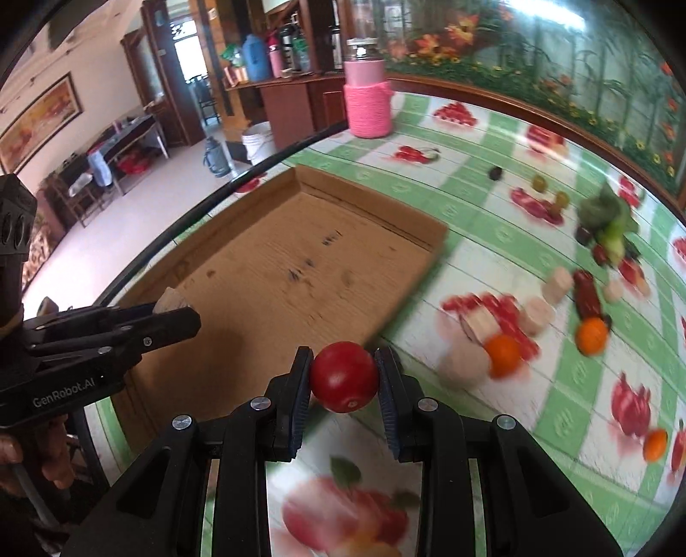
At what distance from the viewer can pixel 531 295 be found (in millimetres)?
196

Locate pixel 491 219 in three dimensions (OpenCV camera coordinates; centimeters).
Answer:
(17.1, -7.6, 25.7)

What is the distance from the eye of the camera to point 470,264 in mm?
224

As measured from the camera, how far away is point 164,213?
178.3cm

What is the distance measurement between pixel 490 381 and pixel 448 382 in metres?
0.033

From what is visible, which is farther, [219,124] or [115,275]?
[219,124]

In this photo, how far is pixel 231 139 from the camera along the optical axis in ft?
6.395

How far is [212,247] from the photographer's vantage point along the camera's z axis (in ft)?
0.870

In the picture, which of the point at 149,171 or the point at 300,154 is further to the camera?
the point at 149,171

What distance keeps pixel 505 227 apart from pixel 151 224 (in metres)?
2.327

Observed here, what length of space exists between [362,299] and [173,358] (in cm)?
17.5

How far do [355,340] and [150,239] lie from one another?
6.769ft

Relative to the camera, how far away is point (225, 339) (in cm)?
20.1

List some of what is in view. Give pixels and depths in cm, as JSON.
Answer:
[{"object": "red tomato", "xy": [344, 375], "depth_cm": 9.7}, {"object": "pink knitted sleeve", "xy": [368, 106], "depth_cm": 35.2}]

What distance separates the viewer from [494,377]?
0.157 meters

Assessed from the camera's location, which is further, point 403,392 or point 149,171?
point 149,171

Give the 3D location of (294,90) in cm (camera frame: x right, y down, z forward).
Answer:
(-25.0, -106.5, 112.9)

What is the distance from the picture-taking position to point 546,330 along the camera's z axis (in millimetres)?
174
